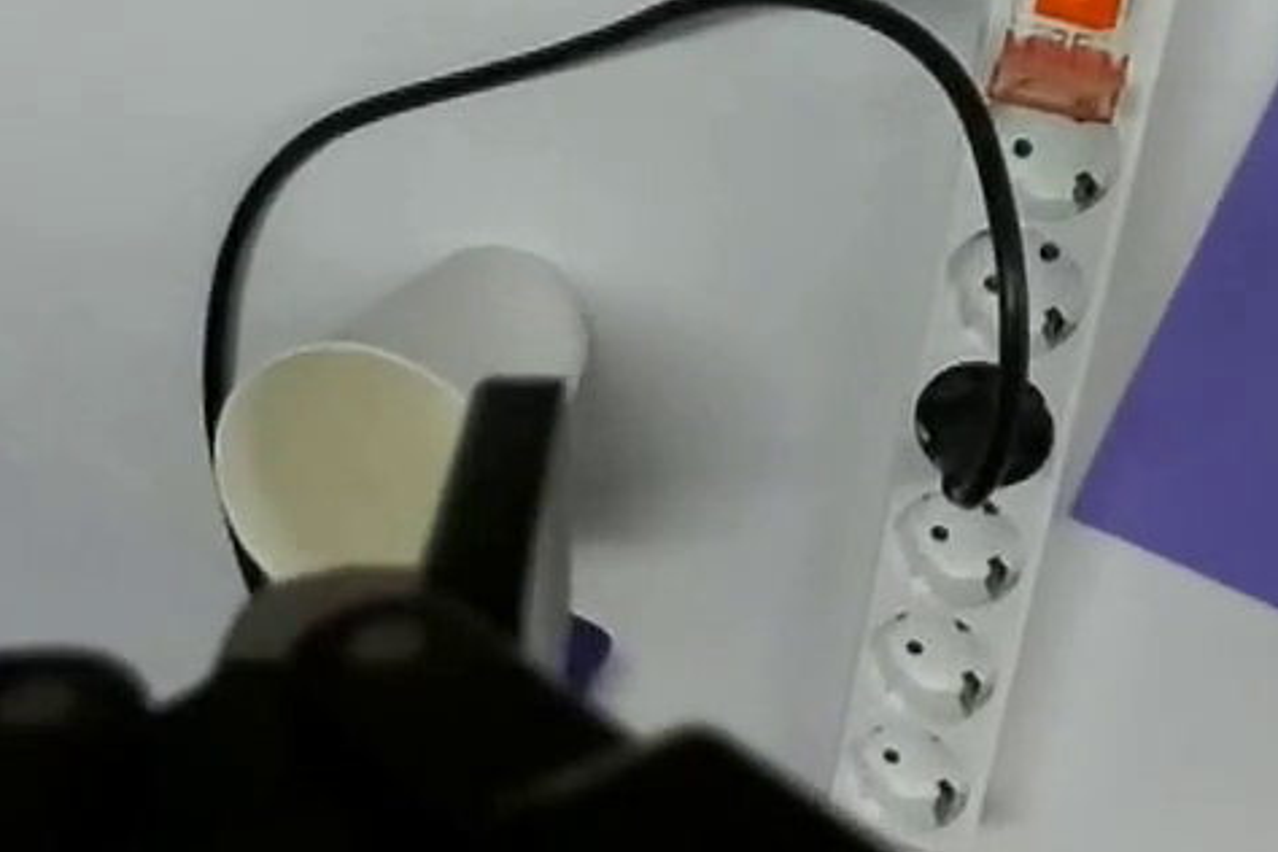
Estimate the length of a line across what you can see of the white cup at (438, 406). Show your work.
Real size ≈ 12.2 cm
Edge pixels: (233, 528), (583, 321)
Apparent size = √((583 - 233)² + (528 - 321)²) = 407 px
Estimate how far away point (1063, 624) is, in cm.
62.6
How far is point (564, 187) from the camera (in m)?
0.615
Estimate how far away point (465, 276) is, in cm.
60.7
